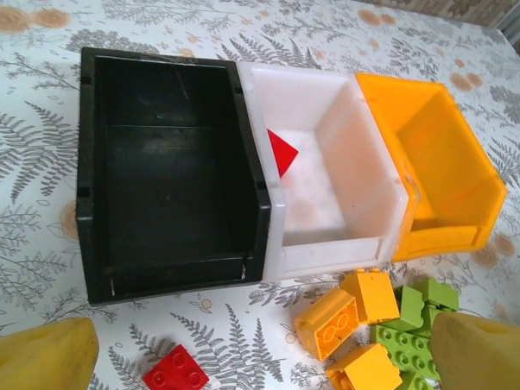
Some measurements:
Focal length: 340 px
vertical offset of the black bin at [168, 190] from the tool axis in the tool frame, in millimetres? Shift 44 millimeters down.
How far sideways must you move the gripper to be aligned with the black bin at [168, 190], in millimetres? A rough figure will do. I'd say 81 millimeters left.
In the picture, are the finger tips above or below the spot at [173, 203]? The finger tips appear below the spot at [173, 203] in the picture.
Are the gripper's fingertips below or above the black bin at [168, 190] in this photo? In the photo, the gripper's fingertips are below the black bin at [168, 190].
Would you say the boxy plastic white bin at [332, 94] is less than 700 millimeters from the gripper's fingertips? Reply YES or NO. YES.
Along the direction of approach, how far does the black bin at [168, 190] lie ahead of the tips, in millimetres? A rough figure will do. Around 204 millimeters forward.
